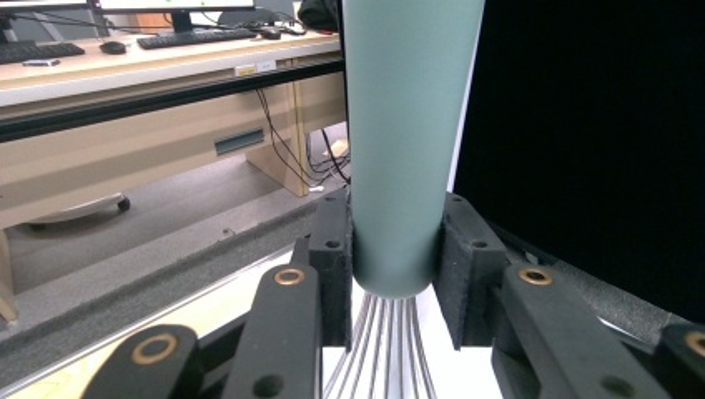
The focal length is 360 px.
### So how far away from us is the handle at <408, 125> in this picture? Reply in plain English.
It's 0.077 m away.

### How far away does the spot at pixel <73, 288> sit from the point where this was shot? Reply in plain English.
Its depth is about 1.315 m.

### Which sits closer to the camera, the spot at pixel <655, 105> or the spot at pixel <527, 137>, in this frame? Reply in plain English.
The spot at pixel <655, 105>.

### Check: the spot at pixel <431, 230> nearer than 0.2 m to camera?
yes

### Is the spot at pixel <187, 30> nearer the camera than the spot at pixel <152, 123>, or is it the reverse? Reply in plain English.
Closer: the spot at pixel <152, 123>

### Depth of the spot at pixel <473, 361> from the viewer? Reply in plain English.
0.387 m or so.

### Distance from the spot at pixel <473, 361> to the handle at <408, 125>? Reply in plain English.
Close to 0.382 m.

